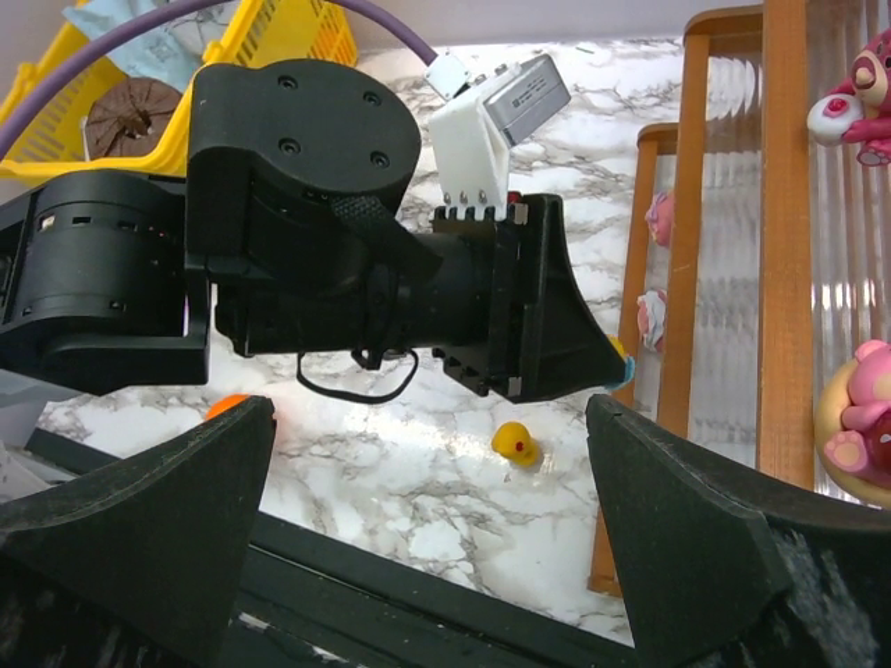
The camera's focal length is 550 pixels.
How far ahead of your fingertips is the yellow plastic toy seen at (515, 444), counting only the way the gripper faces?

16.6 cm

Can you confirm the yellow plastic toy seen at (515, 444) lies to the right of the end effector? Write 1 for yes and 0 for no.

1

